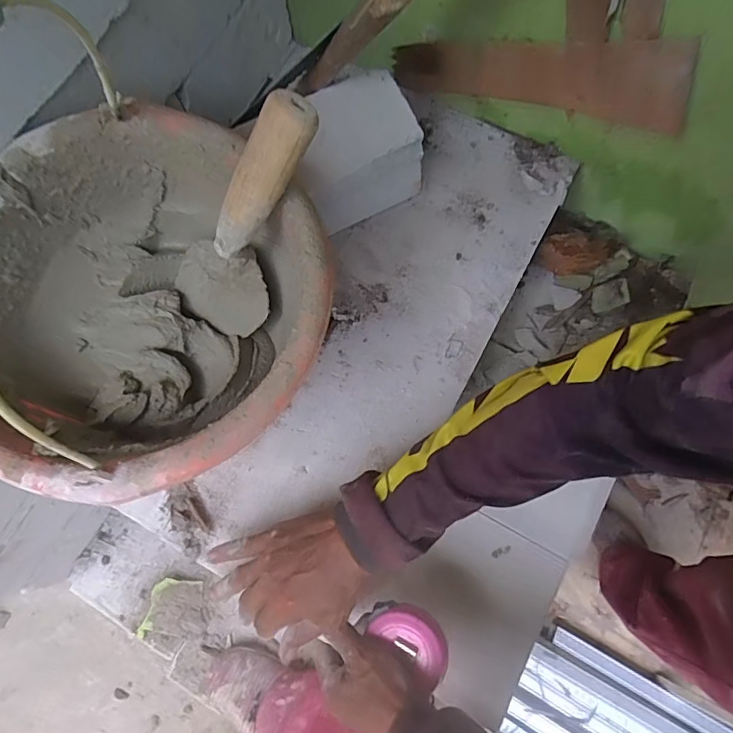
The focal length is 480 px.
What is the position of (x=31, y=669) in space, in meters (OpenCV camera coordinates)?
(-0.857, 0.773, 1.225)

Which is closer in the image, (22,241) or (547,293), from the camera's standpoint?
(22,241)

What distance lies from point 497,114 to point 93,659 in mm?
1515

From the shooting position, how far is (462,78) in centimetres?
54.1

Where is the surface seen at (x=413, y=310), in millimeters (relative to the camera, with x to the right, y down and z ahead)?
(52, -62, 529)

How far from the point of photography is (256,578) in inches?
16.25

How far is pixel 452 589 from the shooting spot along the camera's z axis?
571mm

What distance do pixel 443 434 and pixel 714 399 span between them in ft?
0.568

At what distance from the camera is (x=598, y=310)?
2.010 ft

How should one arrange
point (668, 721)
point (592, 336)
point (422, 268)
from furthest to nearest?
point (668, 721) → point (592, 336) → point (422, 268)

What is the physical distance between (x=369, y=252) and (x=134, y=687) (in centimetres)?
131.3

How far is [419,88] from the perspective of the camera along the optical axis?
575 mm

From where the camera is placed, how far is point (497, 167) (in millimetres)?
572

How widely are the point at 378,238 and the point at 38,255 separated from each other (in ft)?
1.074

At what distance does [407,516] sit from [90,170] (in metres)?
0.375

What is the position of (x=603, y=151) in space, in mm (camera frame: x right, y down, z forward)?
(270, -246, 547)

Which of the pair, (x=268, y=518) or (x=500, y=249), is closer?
(x=268, y=518)

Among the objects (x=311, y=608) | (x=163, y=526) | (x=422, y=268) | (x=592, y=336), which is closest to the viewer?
(x=311, y=608)

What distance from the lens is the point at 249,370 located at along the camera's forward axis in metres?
0.437

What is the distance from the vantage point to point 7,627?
122.8cm

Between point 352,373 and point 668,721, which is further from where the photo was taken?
point 668,721

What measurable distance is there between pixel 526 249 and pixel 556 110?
149mm

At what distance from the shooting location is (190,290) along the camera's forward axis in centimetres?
44.7
